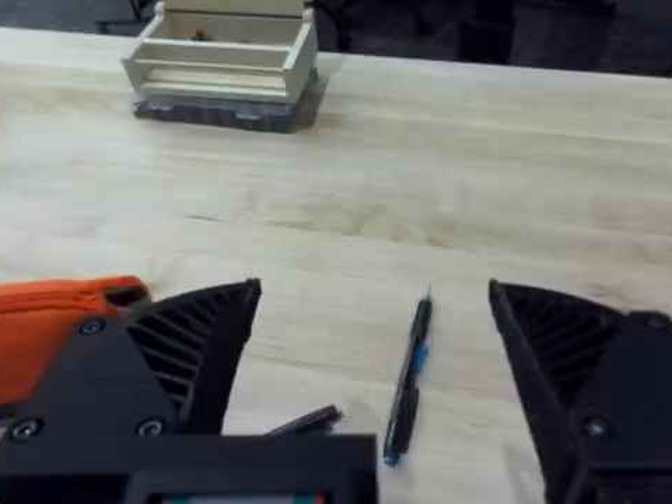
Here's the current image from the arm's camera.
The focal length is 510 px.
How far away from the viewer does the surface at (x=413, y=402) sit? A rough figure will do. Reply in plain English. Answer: That's 36 cm.
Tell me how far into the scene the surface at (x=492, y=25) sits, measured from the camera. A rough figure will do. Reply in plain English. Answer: Roughly 155 cm from the viewpoint.
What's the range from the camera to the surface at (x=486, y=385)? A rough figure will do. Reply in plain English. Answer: I'd say 37 cm.
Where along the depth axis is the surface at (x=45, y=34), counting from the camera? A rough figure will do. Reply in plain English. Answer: The surface at (x=45, y=34) sits about 76 cm away.
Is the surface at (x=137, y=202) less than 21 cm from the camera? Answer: no
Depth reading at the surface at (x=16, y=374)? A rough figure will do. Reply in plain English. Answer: It's 36 cm away.
